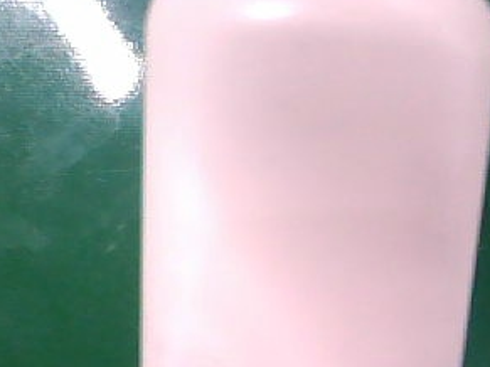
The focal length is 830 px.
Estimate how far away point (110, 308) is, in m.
0.256
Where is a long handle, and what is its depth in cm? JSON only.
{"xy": [320, 71], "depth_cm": 9.3}
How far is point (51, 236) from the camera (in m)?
0.252
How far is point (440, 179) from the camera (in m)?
0.100
